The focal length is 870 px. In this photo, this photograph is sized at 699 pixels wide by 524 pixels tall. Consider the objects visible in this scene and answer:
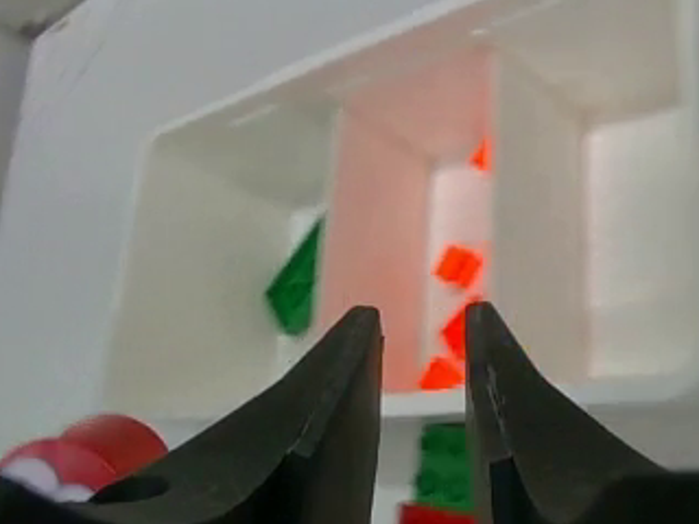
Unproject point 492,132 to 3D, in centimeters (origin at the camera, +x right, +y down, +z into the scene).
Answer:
(5.1, -4.6, 30.1)

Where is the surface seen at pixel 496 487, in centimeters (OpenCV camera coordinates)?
(1.3, 2.0, 7.6)

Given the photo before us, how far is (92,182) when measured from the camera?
0.696 m

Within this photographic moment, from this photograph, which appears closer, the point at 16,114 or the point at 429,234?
the point at 429,234

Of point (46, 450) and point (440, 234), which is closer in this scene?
point (46, 450)

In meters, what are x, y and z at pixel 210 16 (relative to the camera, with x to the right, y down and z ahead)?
(-0.099, -0.177, 0.627)

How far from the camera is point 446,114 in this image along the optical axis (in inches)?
14.35

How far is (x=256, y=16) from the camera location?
580mm

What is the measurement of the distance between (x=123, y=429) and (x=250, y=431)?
147 mm

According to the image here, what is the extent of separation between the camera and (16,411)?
0.690m

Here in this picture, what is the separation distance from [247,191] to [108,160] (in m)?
0.257

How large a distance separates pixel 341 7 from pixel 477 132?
174mm

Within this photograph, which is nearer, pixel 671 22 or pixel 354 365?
pixel 354 365

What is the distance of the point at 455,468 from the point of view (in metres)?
0.351

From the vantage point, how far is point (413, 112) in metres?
0.369

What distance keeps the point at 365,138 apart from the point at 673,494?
35.0 centimetres

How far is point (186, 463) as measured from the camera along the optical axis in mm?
86

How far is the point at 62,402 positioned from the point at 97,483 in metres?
0.452

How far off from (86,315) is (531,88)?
0.428 m

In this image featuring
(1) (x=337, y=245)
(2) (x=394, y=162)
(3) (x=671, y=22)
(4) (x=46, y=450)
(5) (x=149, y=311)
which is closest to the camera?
(4) (x=46, y=450)

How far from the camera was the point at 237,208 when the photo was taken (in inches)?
18.33

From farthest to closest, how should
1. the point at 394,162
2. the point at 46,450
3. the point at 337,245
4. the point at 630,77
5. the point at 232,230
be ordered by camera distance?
the point at 232,230, the point at 394,162, the point at 337,245, the point at 630,77, the point at 46,450

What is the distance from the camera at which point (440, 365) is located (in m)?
0.367
